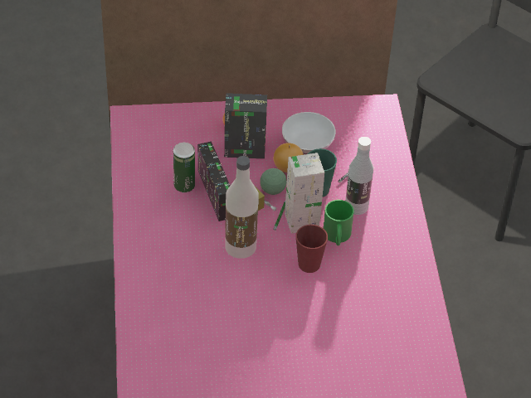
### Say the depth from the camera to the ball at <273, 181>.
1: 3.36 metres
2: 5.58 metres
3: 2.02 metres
1

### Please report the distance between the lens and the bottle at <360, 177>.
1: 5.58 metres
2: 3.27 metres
2

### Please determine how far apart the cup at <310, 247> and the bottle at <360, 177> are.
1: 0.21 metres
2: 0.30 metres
1

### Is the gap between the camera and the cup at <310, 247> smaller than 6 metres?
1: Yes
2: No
1

